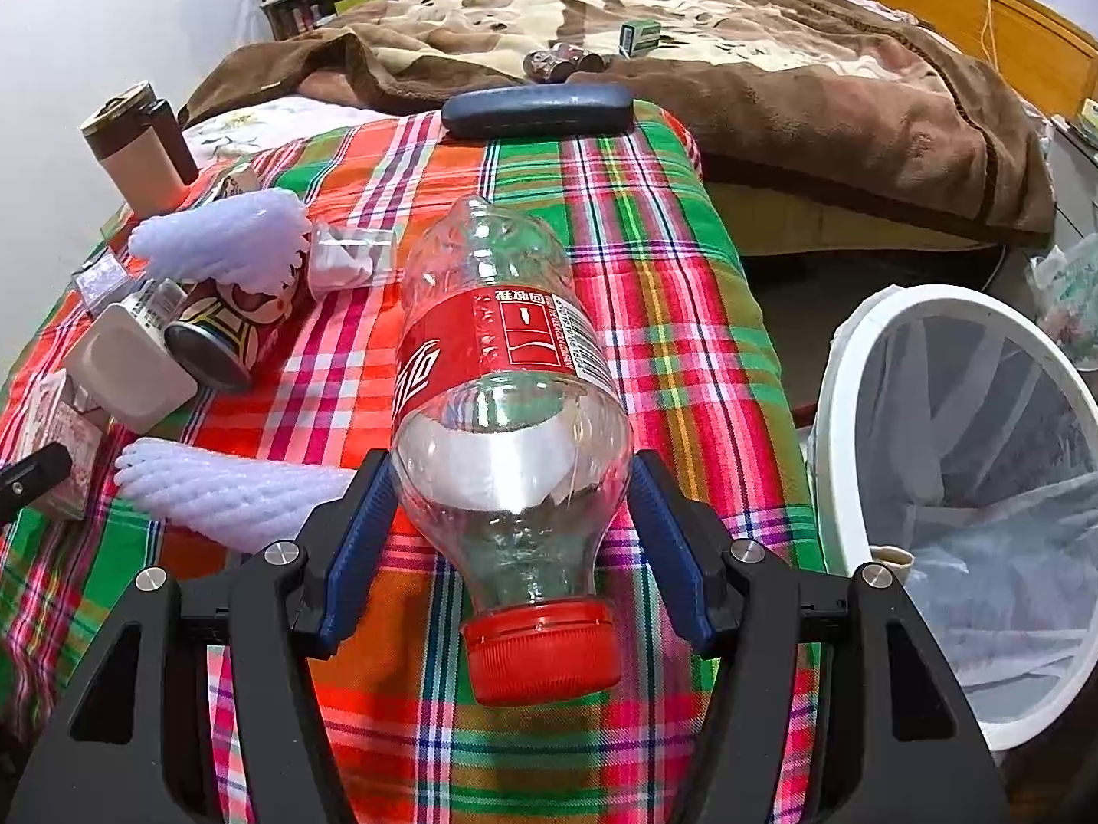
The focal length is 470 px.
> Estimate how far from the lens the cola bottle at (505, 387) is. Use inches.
around 4.1 inches
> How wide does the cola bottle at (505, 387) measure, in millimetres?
around 57 millimetres
